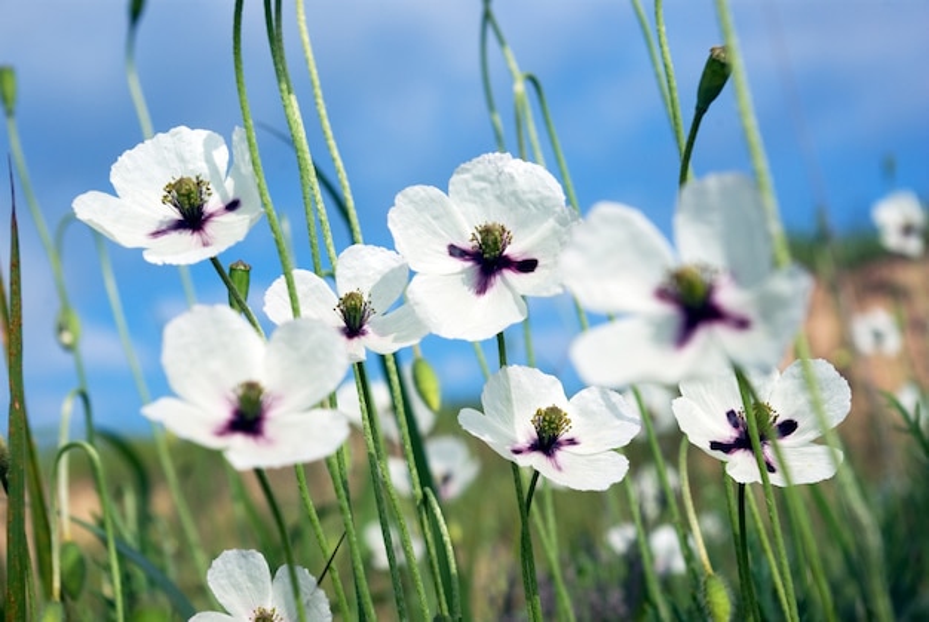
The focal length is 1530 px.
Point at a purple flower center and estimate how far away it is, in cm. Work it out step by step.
Location: (696, 303)
Edge pixels: (670, 276), (745, 328)
Span in pixels = √((745 − 670)² + (328 − 276)²) = 91 px
Actual span ≈ 1.9 cm
Distance from the camera = focal length × actual span / span in pixels = 1530 × 1.9 / 91 = 31.9 cm
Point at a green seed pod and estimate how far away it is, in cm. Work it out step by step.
Location: (713, 77)
Edge pixels: (701, 112), (721, 46)
Span in pixels = √((721 − 701)² + (112 − 46)²) = 69 px
Actual span ≈ 1.7 cm
Distance from the camera = focal length × actual span / span in pixels = 1530 × 1.7 / 69 = 37.7 cm
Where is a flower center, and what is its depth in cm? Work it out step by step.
Location: (491, 254)
Edge pixels: (450, 244), (534, 269)
Span in pixels = √((534 − 450)² + (269 − 244)²) = 88 px
Actual span ≈ 2.4 cm
Distance from the camera = focal length × actual span / span in pixels = 1530 × 2.4 / 88 = 41.7 cm
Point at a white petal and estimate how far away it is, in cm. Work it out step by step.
Location: (290, 440)
Edge pixels: (226, 457), (348, 423)
Span in pixels = √((348 − 226)² + (457 − 423)²) = 127 px
Actual span ≈ 2.8 cm
Distance from the camera = focal length × actual span / span in pixels = 1530 × 2.8 / 127 = 33.7 cm
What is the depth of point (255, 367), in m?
0.361
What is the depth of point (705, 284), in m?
0.325
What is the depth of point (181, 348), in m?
0.354
